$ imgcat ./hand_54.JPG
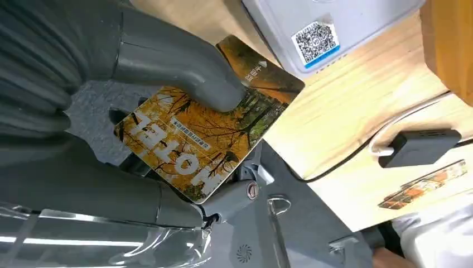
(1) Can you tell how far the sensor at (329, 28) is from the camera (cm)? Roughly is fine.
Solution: 13 cm
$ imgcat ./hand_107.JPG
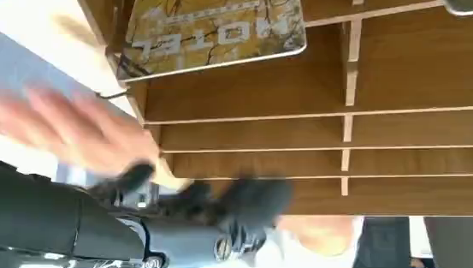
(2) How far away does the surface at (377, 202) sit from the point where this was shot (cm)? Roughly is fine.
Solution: 25 cm
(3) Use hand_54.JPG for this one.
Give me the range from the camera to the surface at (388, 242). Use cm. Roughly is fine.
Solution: 77 cm
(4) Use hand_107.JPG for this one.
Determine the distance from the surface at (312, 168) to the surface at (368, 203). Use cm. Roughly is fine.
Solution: 5 cm
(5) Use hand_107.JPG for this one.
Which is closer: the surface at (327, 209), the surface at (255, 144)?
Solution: the surface at (255, 144)
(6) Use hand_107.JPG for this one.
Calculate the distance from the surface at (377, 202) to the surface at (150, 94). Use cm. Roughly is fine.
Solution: 16 cm
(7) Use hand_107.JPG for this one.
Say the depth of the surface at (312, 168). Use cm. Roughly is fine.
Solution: 23 cm
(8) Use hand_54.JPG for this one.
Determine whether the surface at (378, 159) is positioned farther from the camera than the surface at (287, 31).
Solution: yes
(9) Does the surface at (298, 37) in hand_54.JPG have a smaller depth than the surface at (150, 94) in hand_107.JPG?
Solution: yes
